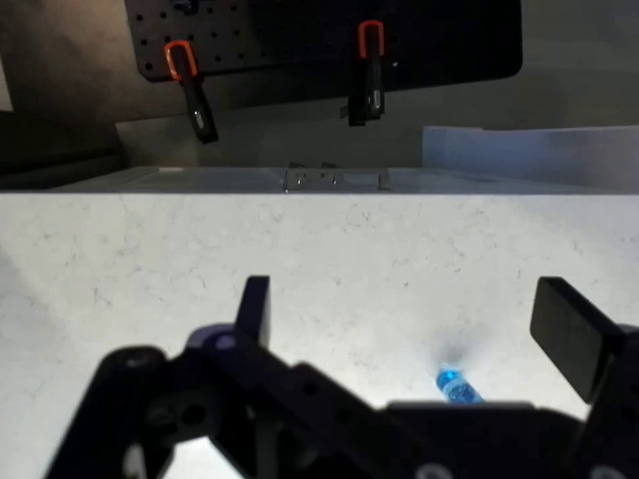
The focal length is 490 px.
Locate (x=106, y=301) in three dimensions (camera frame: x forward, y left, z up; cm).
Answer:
(49.2, 21.7, -6.3)

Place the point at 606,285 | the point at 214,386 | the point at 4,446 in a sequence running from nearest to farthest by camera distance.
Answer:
the point at 214,386, the point at 4,446, the point at 606,285

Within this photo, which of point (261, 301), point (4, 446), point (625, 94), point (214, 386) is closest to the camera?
point (214, 386)

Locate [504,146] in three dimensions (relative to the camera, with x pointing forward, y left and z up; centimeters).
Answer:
(103.5, -38.7, 19.5)

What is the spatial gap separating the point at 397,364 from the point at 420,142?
3.362 ft

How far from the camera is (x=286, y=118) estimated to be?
139.5cm

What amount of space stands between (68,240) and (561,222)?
1.710ft

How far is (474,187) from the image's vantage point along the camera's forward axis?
0.594 meters

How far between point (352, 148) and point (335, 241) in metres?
0.964

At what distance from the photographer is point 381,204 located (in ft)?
1.689

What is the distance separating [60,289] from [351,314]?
0.982 feet

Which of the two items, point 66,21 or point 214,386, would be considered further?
point 66,21

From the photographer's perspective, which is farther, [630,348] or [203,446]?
[203,446]

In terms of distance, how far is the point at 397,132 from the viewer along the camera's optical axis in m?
1.449

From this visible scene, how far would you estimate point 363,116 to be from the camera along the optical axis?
61.9cm

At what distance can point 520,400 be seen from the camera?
0.591 metres

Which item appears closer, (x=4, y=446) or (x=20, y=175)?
(x=4, y=446)

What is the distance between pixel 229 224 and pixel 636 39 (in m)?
1.550

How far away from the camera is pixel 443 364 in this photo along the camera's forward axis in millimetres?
565

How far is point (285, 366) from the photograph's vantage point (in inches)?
3.92

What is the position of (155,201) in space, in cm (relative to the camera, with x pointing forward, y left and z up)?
(47.9, 16.2, 3.7)

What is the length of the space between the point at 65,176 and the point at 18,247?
1.114ft

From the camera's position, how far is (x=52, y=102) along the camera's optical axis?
544 mm
